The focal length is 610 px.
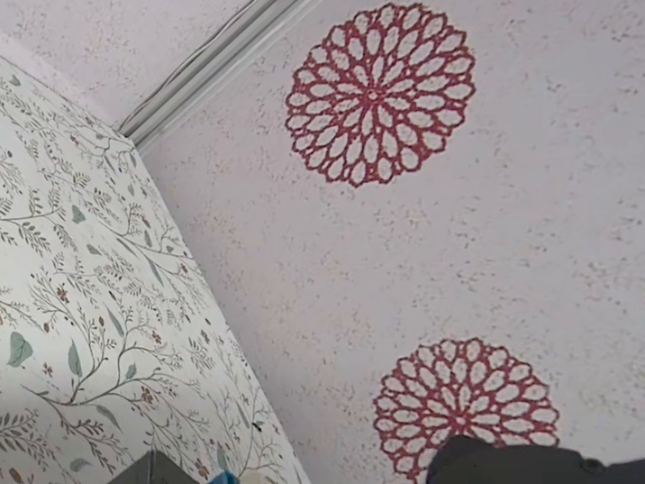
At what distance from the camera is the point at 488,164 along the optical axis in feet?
2.70

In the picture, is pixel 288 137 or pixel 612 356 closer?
pixel 612 356

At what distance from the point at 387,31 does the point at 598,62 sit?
0.692 ft

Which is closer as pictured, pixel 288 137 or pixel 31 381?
pixel 31 381

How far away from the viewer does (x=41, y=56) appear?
708 mm

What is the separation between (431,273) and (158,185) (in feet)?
1.27

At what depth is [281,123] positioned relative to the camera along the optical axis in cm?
89.1

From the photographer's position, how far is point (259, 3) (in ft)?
2.91

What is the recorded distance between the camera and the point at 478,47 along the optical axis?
844 millimetres

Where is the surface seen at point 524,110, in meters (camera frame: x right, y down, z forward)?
(0.193, -0.126, 0.821)

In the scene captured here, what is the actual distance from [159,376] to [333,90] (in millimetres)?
480

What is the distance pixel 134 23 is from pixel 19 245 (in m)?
0.44

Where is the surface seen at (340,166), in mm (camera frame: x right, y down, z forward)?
(13, -88, 863)

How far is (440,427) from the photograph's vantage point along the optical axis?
0.78 m

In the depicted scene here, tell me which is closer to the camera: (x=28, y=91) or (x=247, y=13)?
(x=28, y=91)

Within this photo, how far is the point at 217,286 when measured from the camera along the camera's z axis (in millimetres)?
876

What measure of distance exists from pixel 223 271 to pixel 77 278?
0.40 m

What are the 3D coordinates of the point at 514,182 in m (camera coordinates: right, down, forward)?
(0.186, -0.054, 0.811)

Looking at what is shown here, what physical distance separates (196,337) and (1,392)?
1.155 feet

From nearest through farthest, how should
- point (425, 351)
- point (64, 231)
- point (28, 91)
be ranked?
point (64, 231) < point (28, 91) < point (425, 351)

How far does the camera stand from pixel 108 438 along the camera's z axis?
39.1 cm

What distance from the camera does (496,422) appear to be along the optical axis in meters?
0.77

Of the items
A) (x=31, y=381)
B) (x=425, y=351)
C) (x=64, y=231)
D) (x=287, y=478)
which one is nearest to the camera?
(x=31, y=381)
